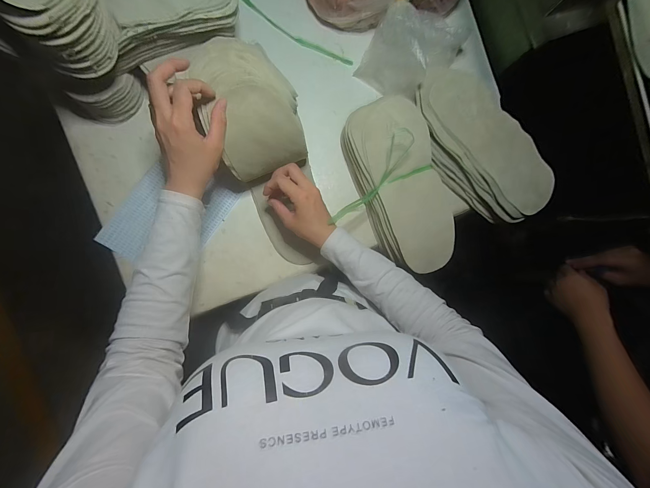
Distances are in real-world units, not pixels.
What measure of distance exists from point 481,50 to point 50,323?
2.141 m

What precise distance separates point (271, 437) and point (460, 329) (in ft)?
0.904

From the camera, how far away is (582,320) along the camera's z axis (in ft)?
1.730

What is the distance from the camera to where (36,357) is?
4.666 feet

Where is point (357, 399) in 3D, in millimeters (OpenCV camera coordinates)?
(22, 103, 181)

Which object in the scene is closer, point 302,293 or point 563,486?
point 563,486

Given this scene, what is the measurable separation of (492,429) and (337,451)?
0.107 m

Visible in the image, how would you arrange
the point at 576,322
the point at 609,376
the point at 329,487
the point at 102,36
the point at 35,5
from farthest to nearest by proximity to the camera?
the point at 576,322 → the point at 609,376 → the point at 102,36 → the point at 35,5 → the point at 329,487

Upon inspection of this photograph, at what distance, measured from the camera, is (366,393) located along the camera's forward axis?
0.605 ft

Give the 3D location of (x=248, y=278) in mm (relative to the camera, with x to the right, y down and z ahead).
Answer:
(-130, 58, 465)

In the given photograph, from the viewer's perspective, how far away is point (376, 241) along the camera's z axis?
1.636ft

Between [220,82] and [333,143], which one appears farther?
[333,143]

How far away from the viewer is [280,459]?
0.154 m

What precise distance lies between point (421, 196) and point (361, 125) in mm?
147

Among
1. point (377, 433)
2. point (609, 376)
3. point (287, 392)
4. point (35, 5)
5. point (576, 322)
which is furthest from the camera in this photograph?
point (576, 322)

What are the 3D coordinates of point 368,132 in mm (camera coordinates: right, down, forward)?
(68, -175, 432)

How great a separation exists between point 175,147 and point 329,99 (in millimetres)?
298

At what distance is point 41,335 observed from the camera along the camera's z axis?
144.6 cm

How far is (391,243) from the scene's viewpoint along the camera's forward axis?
452mm

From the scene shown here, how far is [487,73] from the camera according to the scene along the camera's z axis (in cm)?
55.4

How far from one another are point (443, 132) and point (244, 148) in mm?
322

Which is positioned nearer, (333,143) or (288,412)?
(288,412)

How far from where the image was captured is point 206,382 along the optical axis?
0.634 ft
